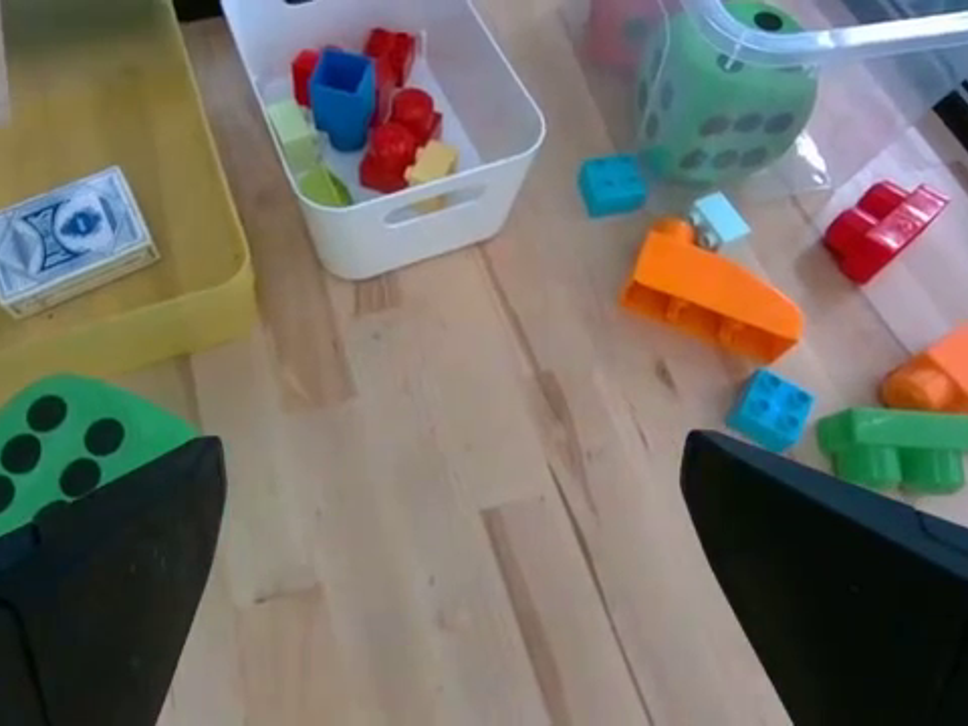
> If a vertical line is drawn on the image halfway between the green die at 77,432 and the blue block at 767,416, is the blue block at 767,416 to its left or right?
right
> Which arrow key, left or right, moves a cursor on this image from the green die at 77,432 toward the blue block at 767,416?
right
